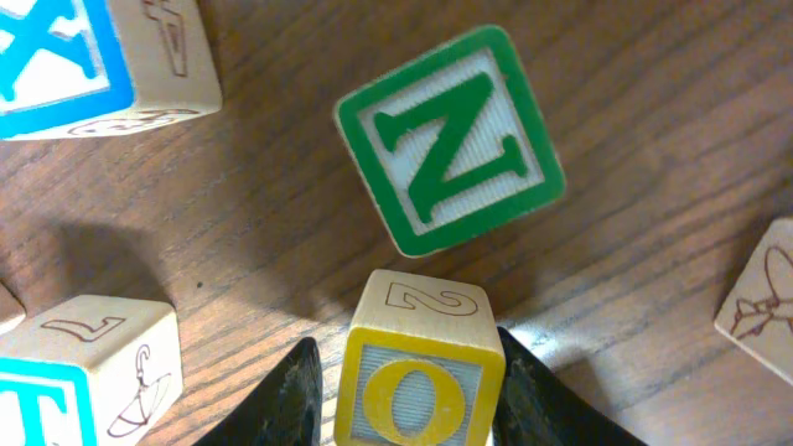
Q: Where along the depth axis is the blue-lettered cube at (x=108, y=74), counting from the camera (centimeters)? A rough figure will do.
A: 7 centimeters
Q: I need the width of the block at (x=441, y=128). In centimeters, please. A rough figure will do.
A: 3 centimeters
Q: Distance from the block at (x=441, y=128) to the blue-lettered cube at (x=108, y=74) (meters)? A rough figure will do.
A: 0.06 meters
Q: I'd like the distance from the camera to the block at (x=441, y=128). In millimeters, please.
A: 63 millimeters
